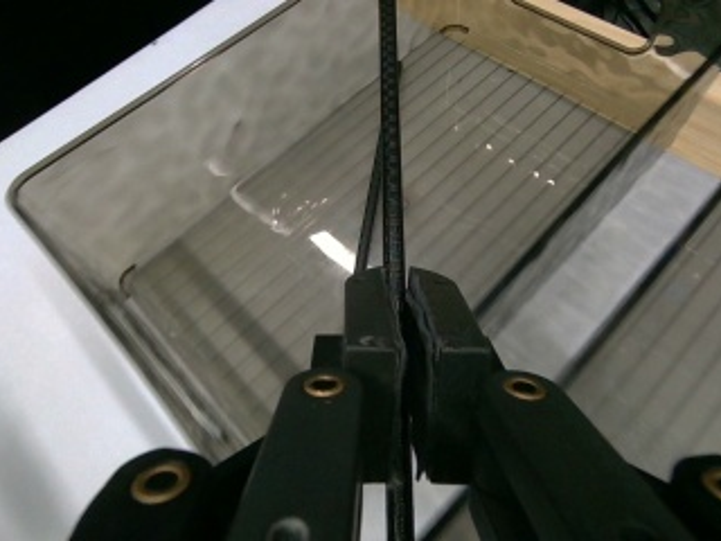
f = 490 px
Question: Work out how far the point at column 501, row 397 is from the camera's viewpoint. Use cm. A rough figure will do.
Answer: 7

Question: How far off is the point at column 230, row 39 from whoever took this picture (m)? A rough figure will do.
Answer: 0.21

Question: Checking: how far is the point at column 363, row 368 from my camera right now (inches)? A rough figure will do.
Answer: 3

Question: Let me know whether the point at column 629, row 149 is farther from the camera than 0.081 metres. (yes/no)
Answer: yes

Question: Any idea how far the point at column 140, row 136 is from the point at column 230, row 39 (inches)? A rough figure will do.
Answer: 2

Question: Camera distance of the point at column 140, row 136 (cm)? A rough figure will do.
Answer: 20

